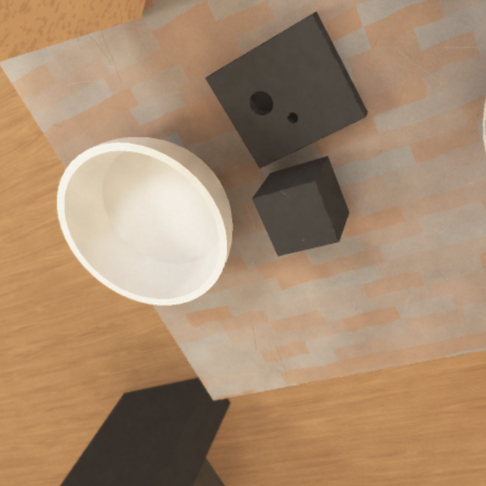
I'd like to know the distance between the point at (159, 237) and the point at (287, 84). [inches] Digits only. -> 5.4
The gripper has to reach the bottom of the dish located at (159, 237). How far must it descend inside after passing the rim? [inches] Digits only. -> 1.2
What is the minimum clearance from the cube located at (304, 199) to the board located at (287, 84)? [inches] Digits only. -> 0.3
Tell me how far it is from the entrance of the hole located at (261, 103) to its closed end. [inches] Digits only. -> 0.3
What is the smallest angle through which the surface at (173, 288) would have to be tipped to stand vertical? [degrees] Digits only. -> 9
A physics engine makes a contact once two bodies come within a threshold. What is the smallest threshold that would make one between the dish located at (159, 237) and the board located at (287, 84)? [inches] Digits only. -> 1.0
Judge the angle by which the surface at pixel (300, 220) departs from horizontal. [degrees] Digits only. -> 0
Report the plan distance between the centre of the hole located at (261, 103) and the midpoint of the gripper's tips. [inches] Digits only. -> 2.4
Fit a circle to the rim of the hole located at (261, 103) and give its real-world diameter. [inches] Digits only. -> 0.5
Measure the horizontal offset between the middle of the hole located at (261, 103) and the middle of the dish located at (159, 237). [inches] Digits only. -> 3.9
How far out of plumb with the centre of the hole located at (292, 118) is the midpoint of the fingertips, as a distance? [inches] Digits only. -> 1.7
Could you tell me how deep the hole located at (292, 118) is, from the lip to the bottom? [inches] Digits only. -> 0.2
